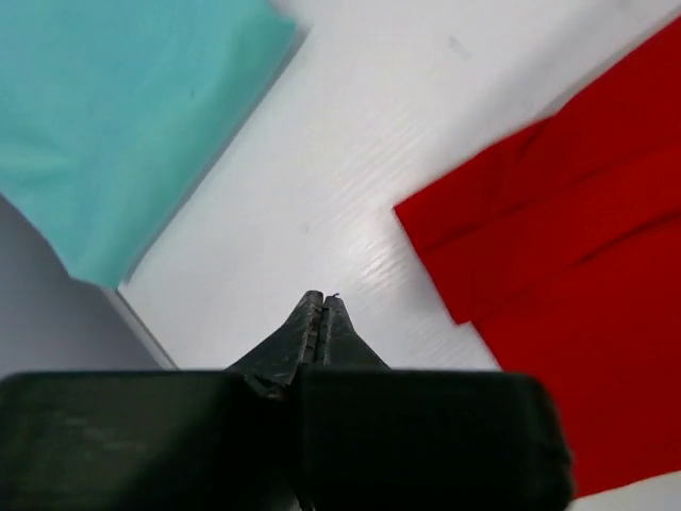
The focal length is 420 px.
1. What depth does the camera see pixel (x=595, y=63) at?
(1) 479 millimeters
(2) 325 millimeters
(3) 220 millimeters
3
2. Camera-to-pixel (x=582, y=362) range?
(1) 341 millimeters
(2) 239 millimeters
2
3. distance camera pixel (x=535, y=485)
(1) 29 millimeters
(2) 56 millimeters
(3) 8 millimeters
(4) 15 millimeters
1
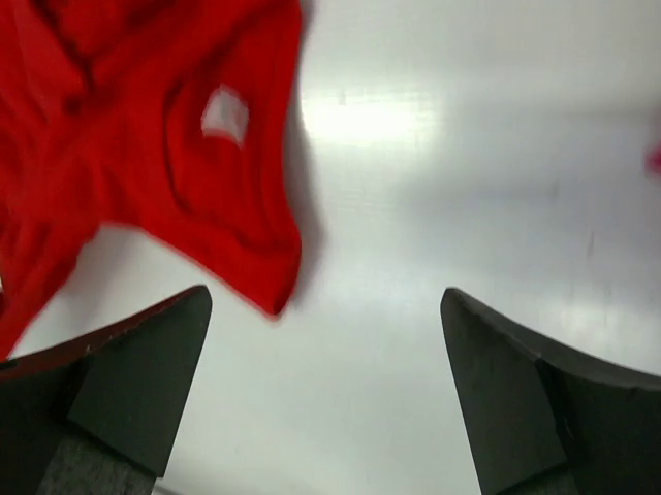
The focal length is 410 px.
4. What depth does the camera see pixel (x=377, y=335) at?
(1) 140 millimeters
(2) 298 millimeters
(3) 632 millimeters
2
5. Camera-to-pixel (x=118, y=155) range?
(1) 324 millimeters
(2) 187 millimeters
1
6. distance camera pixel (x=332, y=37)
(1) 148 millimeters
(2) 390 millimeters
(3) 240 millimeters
3
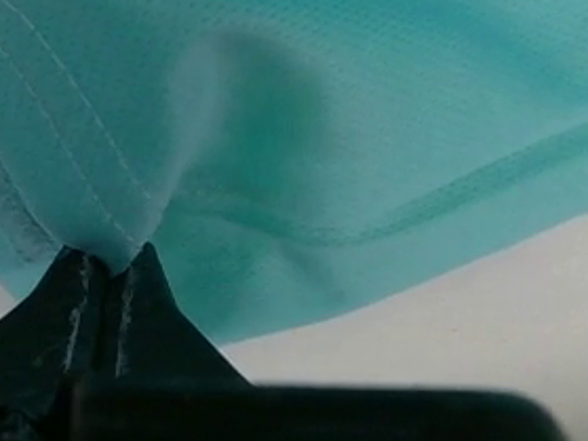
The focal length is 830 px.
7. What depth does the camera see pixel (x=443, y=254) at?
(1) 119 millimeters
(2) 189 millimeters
2
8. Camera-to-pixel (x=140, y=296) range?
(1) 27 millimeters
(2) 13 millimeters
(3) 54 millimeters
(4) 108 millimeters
4
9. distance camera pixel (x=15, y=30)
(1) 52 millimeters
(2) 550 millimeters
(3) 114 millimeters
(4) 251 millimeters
3
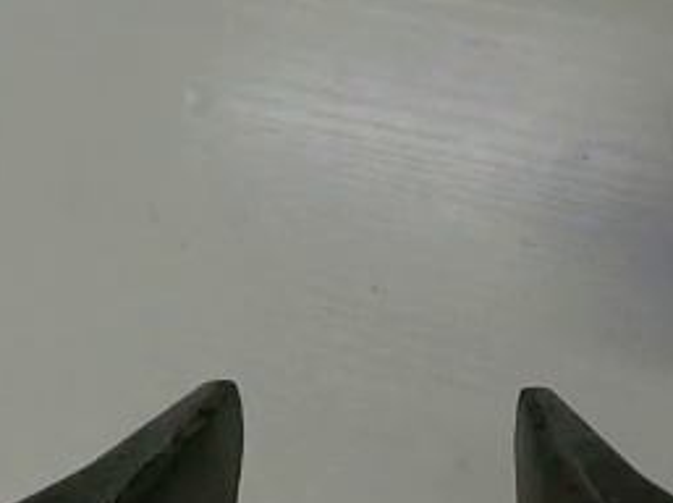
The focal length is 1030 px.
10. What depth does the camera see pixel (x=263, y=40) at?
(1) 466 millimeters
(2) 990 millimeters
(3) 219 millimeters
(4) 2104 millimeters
3
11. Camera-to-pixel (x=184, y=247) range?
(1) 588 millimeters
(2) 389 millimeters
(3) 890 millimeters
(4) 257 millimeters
4
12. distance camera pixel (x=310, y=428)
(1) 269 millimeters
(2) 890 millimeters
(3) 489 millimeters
1
